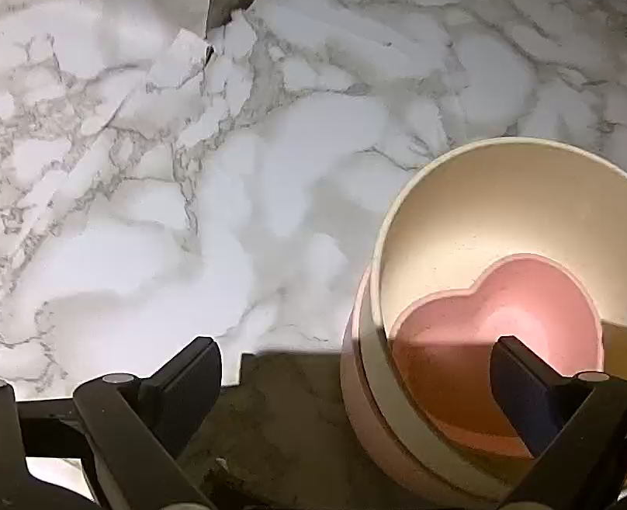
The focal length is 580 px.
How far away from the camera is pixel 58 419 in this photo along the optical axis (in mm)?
91

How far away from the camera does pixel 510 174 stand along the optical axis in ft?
0.580

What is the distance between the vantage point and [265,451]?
210mm

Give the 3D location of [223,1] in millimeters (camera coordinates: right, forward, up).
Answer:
(-51, 296, 137)

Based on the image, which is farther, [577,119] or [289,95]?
[577,119]

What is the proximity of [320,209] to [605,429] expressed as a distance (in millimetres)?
196

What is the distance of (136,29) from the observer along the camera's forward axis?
0.301 m

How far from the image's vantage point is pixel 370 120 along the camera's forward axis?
295 mm

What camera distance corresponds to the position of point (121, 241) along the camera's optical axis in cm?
24.1

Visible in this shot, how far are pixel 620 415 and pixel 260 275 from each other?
0.177 meters

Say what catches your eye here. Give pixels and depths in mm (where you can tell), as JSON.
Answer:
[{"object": "pink bowl", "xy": [364, 414]}, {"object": "pink heart-shaped dish", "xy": [496, 313], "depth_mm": 185}, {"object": "cream bowl", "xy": [535, 204], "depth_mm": 181}]

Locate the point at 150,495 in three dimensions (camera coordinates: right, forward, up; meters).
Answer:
(-0.021, 0.068, -0.031)

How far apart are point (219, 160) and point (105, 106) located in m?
0.068

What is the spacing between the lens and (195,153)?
0.880ft

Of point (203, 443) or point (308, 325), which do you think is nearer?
point (203, 443)

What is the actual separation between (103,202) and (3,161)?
59 millimetres

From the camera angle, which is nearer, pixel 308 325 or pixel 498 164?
pixel 498 164

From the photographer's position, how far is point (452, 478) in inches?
5.64
